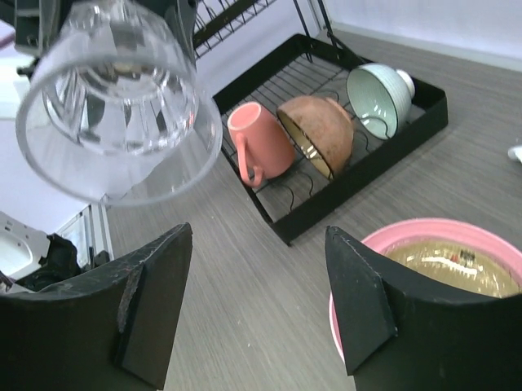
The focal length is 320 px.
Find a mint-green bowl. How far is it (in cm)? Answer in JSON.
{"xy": [379, 89], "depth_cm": 44.2}
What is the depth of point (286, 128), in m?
0.50
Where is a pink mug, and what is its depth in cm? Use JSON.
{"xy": [261, 143], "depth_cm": 47.3}
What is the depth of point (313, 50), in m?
0.68
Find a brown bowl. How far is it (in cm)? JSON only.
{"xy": [319, 134], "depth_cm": 38.9}
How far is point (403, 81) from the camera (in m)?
0.42
